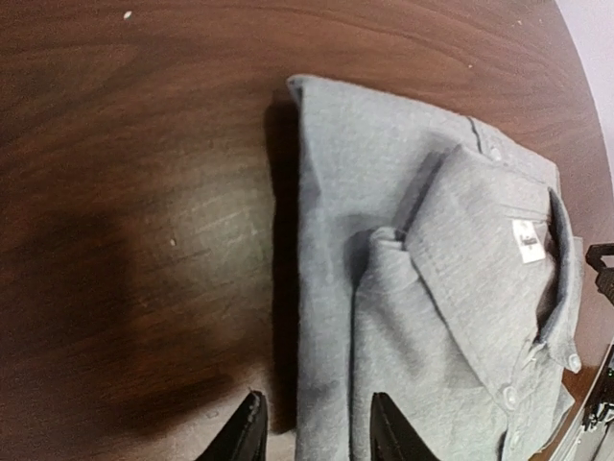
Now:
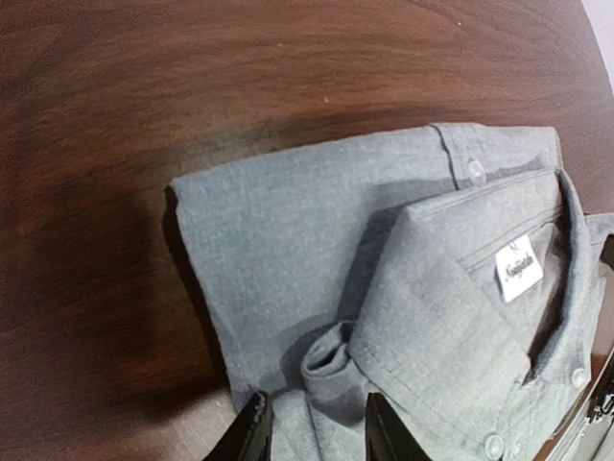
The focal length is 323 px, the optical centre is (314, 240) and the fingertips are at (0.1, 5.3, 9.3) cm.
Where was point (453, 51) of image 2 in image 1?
[466, 92]
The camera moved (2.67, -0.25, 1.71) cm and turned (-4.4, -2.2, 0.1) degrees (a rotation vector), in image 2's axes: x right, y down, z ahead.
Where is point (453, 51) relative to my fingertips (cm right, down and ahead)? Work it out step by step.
Same point in image 1: (466, 92)
Lens distortion: significant, but it mostly cancels in the depth
Without the rotation = (466, 92) rotated by (4.4, 2.2, -0.1) degrees = (488, 57)
Parallax in x = 488 − 453 = 35 px
Pixels from centre = 488 − 314 = 174 px
Depth = (focal length × move right − pixels from centre × move ahead) / parallax = (323 × 2.67 − 174 × 1.71) / 35 = (862.41 − 297.54) / 35 = 564.87 / 35 = 16.1 cm
Right of the camera ≈ 8.4 cm
Down from the camera ≈ -11.4 cm
Offset = (right, down, depth) − fingertips = (8.4, -11.4, 16.1) − (0.1, 5.3, 9.3) = (8.3, -16.7, 6.8) cm
Would the fingertips close on that exact spot? no
